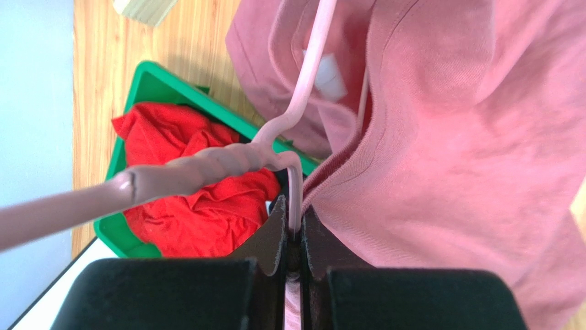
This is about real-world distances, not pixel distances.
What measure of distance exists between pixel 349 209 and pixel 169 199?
22.0 centimetres

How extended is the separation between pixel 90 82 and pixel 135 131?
0.22 m

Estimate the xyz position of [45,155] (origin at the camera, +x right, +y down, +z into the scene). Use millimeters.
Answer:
(-397, -19, 463)

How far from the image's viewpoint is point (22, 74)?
0.41m

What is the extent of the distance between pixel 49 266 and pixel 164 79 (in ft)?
1.44

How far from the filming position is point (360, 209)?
210 millimetres

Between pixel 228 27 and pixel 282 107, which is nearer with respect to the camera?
pixel 282 107

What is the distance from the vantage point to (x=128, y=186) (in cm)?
6.9

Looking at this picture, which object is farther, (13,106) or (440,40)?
(13,106)

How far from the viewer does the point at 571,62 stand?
0.642 feet

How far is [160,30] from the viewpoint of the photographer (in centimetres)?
38.5

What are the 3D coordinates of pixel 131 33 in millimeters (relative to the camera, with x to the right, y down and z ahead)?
(-228, -185, 406)

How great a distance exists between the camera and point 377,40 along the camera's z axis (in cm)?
20.2

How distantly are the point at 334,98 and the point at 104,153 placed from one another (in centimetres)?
41.3

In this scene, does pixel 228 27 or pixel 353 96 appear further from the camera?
pixel 228 27

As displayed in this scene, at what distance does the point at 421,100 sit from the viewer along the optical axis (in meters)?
0.22

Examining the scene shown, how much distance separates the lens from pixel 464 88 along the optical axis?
215mm

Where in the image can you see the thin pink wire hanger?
(294,185)
